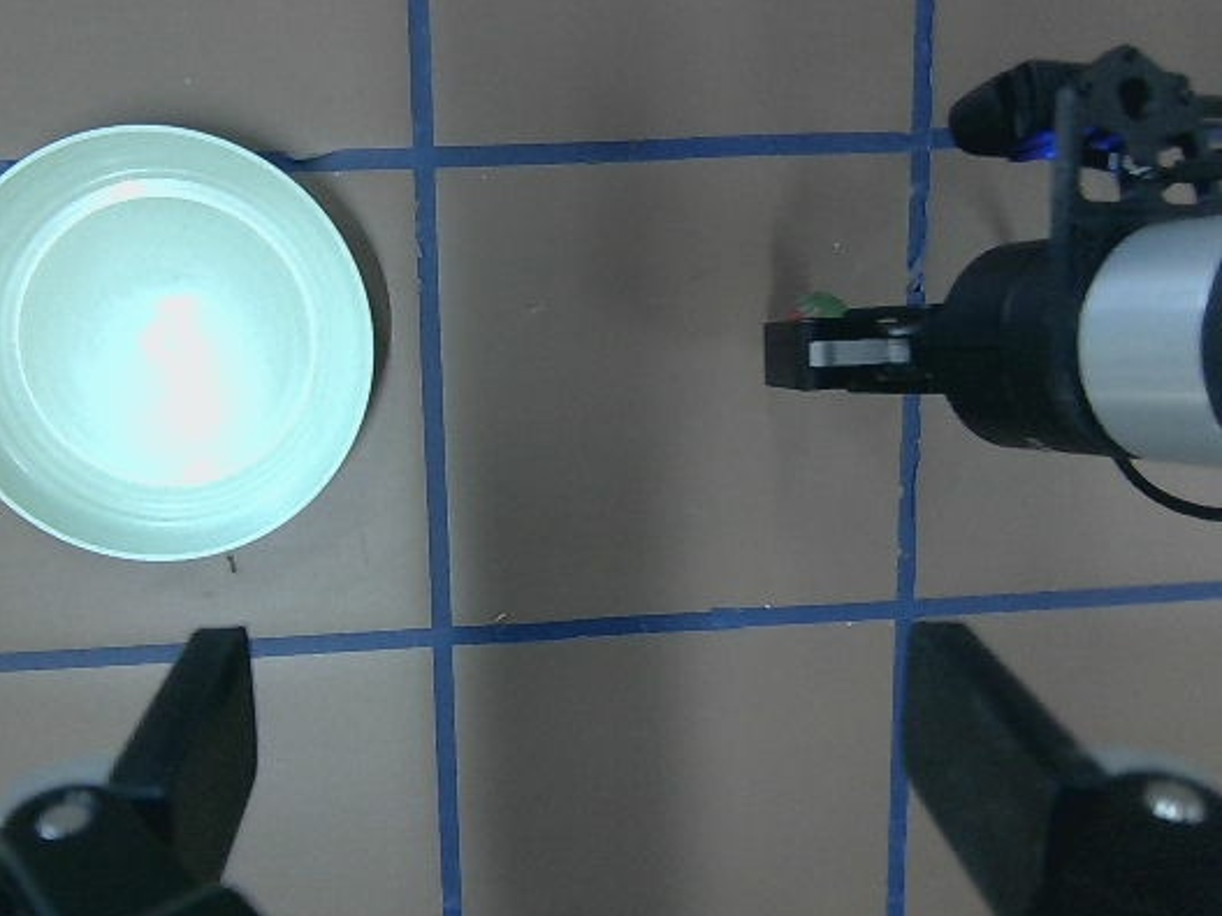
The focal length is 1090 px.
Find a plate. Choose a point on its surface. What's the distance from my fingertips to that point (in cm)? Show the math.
Where the fingertips would meet: pixel (576, 646), depth ≈ 15.9 cm
Plate: pixel (151, 316), depth ≈ 50.2 cm
Forward = object depth - fingertip depth = 50.2 - 15.9 = 34.3 cm
Right of the fingertips ≈ -17.2 cm
Down from the fingertips ≈ -7.0 cm
Straight-line distance = sqrt(forward^2 + right^2 + down^2) = sqrt(34.3^2 + (-17.2)^2 + (-7.0)^2) = 39.0 cm
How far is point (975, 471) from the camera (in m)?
0.549
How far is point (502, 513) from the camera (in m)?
0.536
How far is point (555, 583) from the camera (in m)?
0.543
